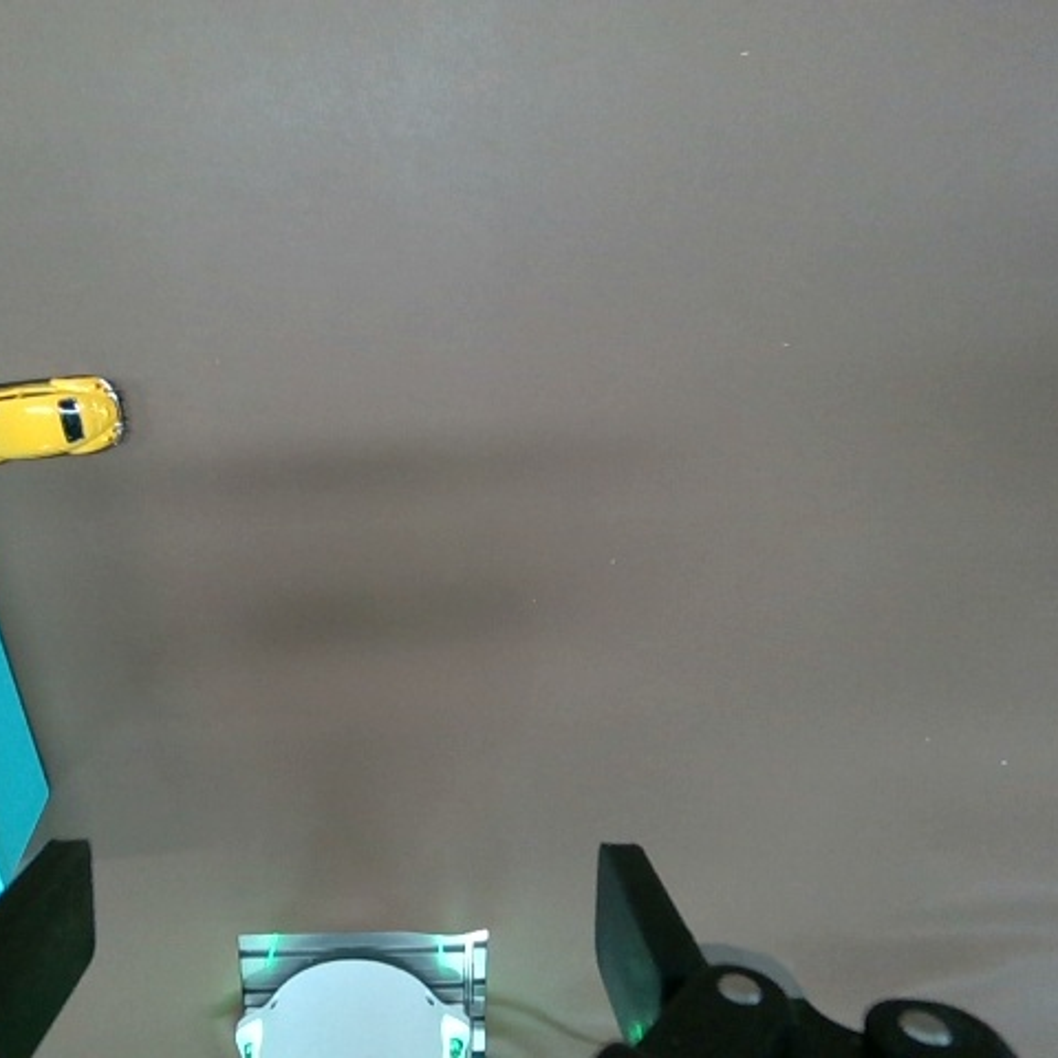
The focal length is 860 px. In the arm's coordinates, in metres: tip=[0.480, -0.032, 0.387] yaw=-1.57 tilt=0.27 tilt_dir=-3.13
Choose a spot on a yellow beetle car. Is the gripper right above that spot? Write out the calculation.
Yellow beetle car: pixel (51, 417)
Going straight down, the gripper lands at: (382, 416)
Error right in the image: about -0.196 m
Error up in the image: about 0.011 m
Image right, in the arm's axes = (cos(yaw), sin(yaw)) = (cos(-1.57), sin(-1.57)) = (0.001, -1.000)
Image up, in the arm's axes = (-sin(yaw), cos(yaw)) = (1.000, 0.001)
Move = error right * image right + error up * image up = -0.196 * (0.001, -1.000) + 0.011 * (1.000, 0.001) = (0.011, 0.196) m
Target = tip + move = (0.480, -0.032) + (0.011, 0.196) = (0.491, 0.164) m
Distance to move = sqrt(0.011^2 + 0.196^2) = 0.196 m
Lined up (within 0.02 m)? 0.196 >= 0.02, so no
